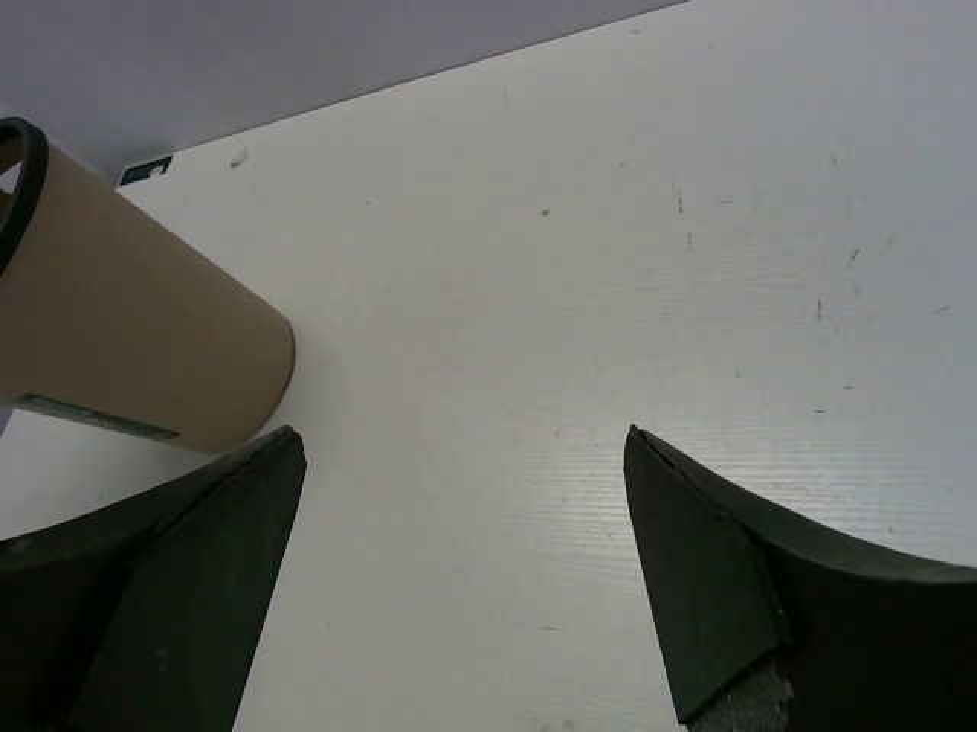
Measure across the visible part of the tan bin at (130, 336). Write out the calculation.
Real span ≈ 15.5 cm
Opposite edges: (27, 408), (164, 229)
Span in the image = √((164 - 27)² + (408 - 229)²) = 225 px
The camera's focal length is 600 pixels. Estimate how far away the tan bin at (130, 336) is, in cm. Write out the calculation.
Distance from the camera = focal length × real span / span in the image = 600 × 15.5 / 225 = 41.3 cm
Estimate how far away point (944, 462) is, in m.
0.317
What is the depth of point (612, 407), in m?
0.411
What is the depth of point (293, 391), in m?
0.549
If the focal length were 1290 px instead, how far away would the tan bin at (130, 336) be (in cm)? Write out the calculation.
Distance from the camera = focal length × real span / span in the image = 1290 × 15.5 / 225 = 88.9 cm
